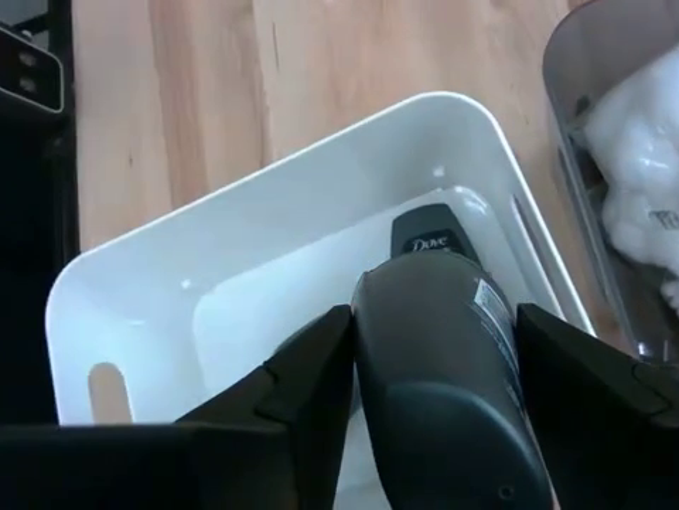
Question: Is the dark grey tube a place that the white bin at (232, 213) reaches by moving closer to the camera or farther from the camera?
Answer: closer

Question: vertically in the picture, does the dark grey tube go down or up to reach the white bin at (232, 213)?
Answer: up

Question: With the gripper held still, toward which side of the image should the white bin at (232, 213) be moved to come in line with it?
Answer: right

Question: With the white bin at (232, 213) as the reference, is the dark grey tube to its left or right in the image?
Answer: right

